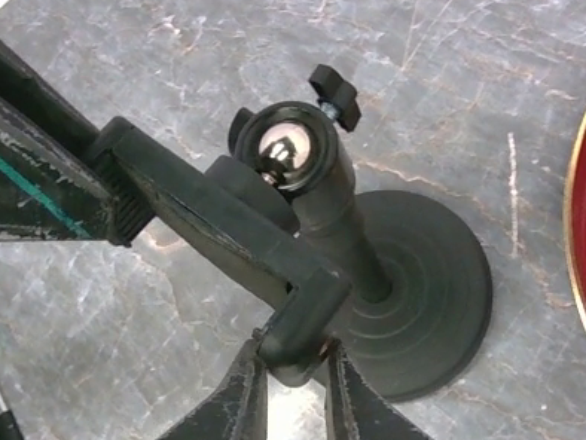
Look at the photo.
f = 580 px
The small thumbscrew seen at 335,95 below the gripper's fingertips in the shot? No.
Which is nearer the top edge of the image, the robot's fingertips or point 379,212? Point 379,212.
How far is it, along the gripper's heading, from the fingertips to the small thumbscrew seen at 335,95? Approx. 0.054 m.
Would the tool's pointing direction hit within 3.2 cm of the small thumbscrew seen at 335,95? No
